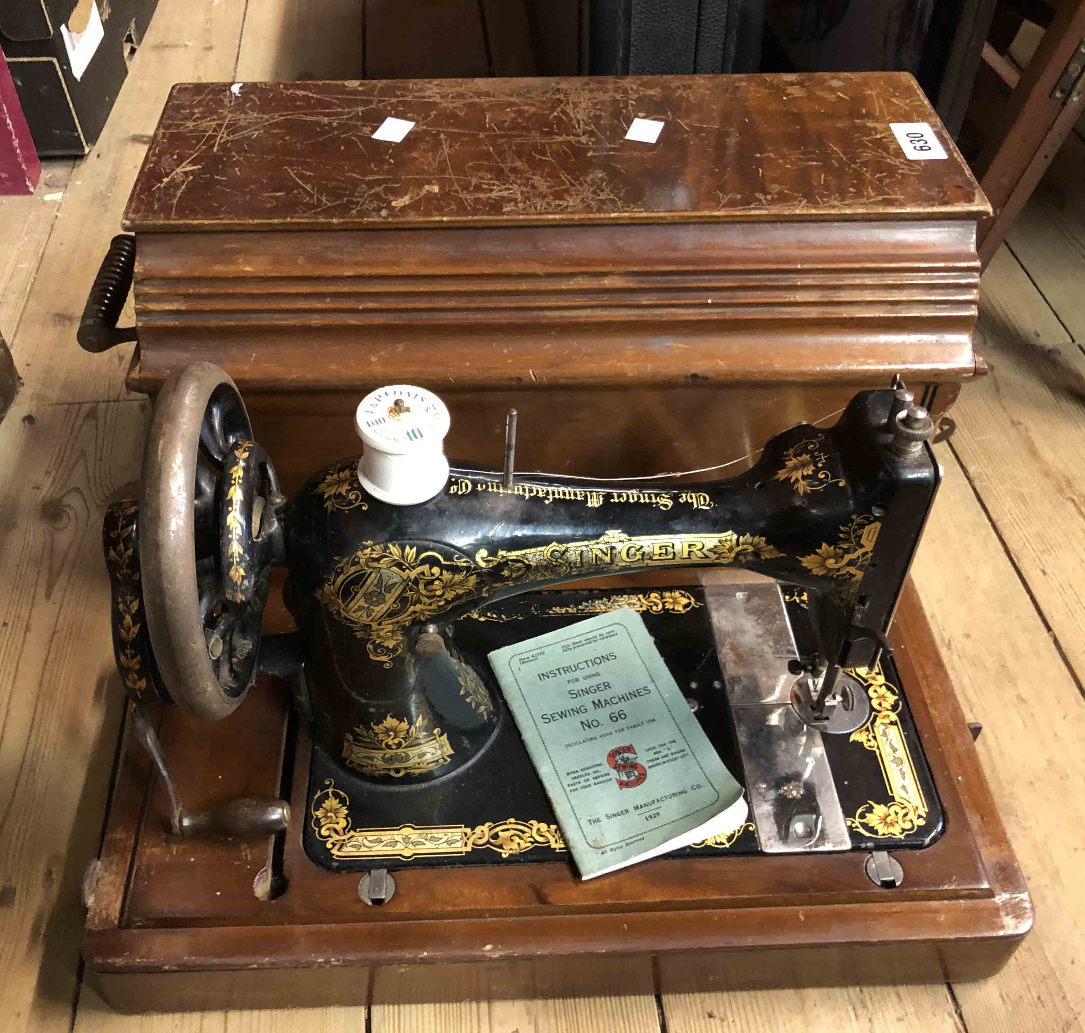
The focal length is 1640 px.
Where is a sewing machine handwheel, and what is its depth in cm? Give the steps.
Position in the image: (205, 538)
Opposite edges: (202, 362), (208, 717)
Span in pixels = sqrt((208 - 202)^2 + (717 - 362)^2) = 355 px
True span: about 16.4 cm
Depth = focal length * true span / span in pixels = 1640 * 16.4 / 355 = 75.8 cm
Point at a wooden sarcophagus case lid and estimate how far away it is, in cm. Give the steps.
Position in the image: (561, 255)
Opposite edges: (138, 255), (978, 262)
Span in pixels = sqrt((978 - 138)^2 + (262 - 255)^2) = 840 px
True span: about 49.3 cm
Depth = focal length * true span / span in pixels = 1640 * 49.3 / 840 = 96.3 cm
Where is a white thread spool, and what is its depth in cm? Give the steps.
Position in the image: (401, 444)
Opposite edges: (399, 384), (405, 505)
Span in pixels = sqrt((405 - 399)^2 + (505 - 384)^2) = 121 px
True span: about 5.5 cm
Depth = focal length * true span / span in pixels = 1640 * 5.5 / 121 = 74.5 cm
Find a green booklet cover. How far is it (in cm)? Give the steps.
Position in the image: (615, 742)
Opposite edges: (546, 636), (680, 846)
Span in pixels = sqrt((680 - 546)^2 + (846 - 636)^2) = 249 px
True span: about 14.0 cm
Depth = focal length * true span / span in pixels = 1640 * 14.0 / 249 = 92.2 cm
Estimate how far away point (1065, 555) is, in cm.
119.3
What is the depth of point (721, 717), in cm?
93.5
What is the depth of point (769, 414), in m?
1.007
